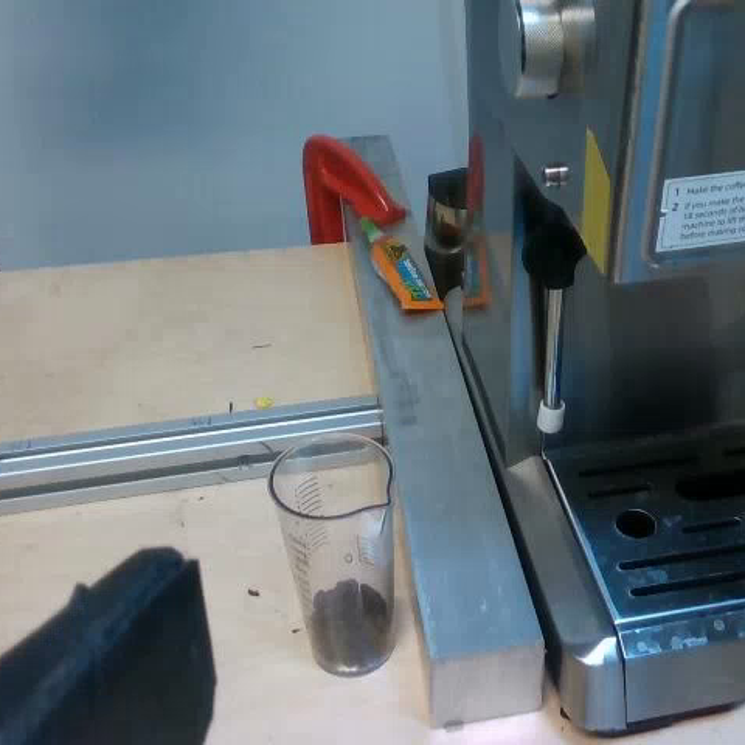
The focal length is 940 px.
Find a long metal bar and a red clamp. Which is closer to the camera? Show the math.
Long metal bar: pixel (107, 464), depth ~ 52.6 cm
Red clamp: pixel (334, 171), depth ~ 71.6 cm
Comparison: 52.6 < 71.6
Answer: long metal bar
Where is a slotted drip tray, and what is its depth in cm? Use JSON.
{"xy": [680, 516], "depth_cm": 45.2}
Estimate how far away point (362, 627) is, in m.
0.427
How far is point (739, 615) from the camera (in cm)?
40.8
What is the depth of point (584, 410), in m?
0.474
